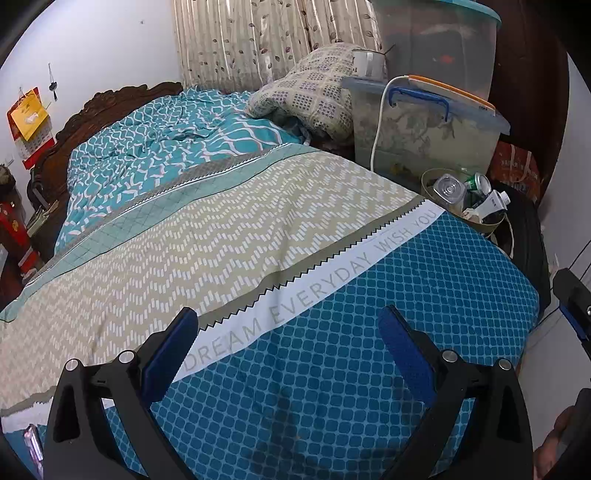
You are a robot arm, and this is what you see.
Prompt: Along the viewing direction, how far away is the spot at <289, 213> in inches? Leave out the unit.
Response: 14.0

Prompt: From the camera, how far is the spot at <294, 207> in inches? Leave out the unit.
Response: 14.6

Prompt: I'm trying to tell which is farther from the camera, the spot at <202, 386> or the spot at <403, 113>.
Response: spot at <403, 113>

Prompt: Does the camera see the spot at <202, 278> at a greater distance than the spot at <303, 435>?
Response: Yes.

Prompt: how far apart the spot at <249, 131> and the spot at <202, 278>
(in inches) Leave out the unit.
Response: 23.2

Prompt: If I'm looking through this camera, how far away is the spot at <249, 131> in inches? Leave out the unit.
Response: 26.9

